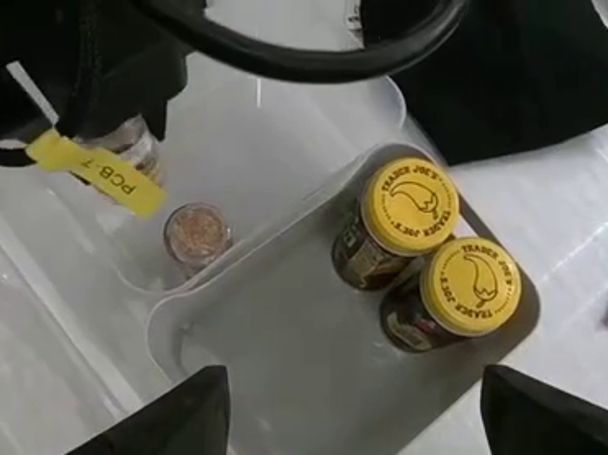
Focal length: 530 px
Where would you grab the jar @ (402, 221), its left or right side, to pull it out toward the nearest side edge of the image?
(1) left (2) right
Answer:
2
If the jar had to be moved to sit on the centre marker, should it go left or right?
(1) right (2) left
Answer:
2
